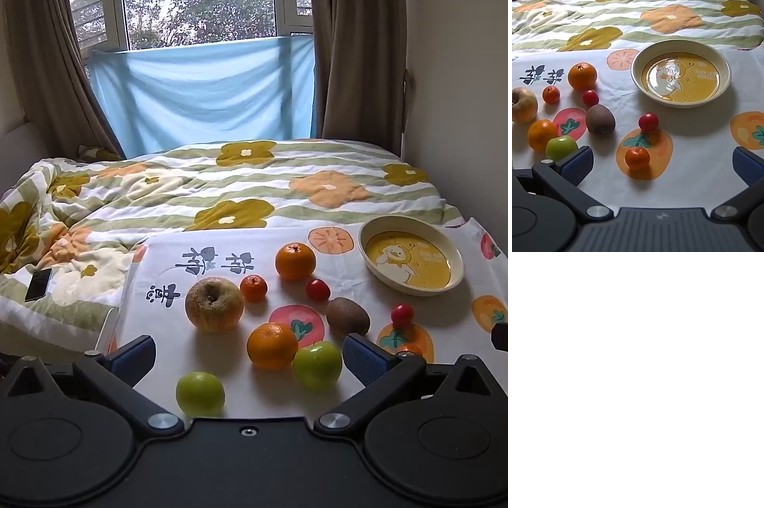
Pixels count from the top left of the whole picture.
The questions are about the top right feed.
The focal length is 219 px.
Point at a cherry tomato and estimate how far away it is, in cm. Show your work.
Location: (649, 122)
Opposite edges: (638, 125), (658, 119)
Apparent size = √((658 − 638)² + (125 − 119)²) = 21 px
True size ≈ 3.5 cm
Distance from the camera = focal length × true size ÷ apparent size = 219 × 3.5 ÷ 21 = 36.5 cm
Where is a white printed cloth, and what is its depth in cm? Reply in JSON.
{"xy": [702, 139], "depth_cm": 35.8}
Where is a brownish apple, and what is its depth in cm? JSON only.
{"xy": [520, 105], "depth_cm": 34.2}
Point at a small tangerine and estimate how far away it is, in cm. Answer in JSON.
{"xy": [637, 157], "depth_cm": 30.8}
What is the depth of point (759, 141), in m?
0.351
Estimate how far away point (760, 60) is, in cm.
48.7
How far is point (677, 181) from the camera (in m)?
0.309
